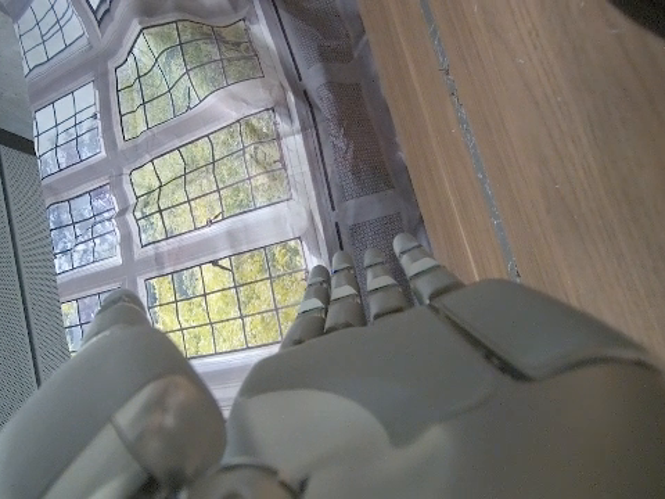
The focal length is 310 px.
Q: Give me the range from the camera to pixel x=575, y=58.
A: Looks like 18.7 cm.
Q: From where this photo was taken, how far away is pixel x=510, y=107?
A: The depth is 25.4 cm.
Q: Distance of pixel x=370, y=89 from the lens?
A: It's 61.6 cm away.
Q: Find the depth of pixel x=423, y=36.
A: Approximately 37.1 cm.
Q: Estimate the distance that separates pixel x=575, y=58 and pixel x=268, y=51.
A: 55.4 cm or so.
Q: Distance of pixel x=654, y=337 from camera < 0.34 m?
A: Yes
